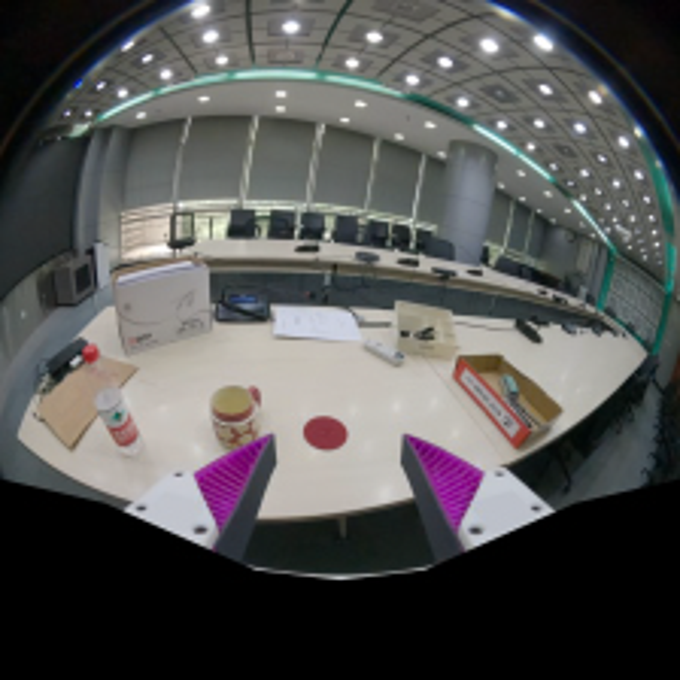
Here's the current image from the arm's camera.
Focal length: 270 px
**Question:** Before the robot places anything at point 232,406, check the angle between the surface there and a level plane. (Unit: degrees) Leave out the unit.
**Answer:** 3

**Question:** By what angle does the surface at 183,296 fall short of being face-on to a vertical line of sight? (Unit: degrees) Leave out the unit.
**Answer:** 90

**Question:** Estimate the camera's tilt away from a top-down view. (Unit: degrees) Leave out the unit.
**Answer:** 62

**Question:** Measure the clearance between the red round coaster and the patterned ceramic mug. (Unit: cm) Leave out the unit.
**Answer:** 9.6

